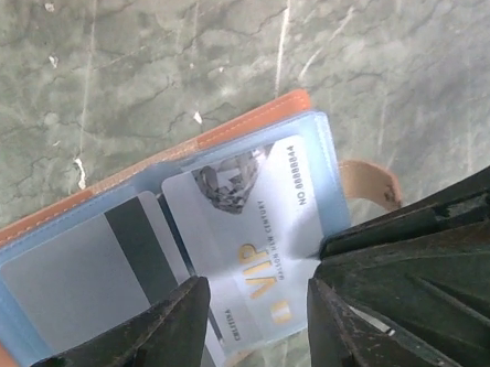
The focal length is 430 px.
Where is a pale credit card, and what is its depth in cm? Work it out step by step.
Location: (244, 212)
Edges: (193, 268), (321, 225)
Apparent size = √((321 − 193)² + (268 − 225)²) = 135 px
True size ≈ 5.4 cm
Distance = focal length × true size ÷ apparent size = 430 × 5.4 ÷ 135 = 17.2 cm
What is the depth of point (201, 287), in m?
0.142
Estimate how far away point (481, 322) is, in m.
0.149
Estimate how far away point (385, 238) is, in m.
0.168
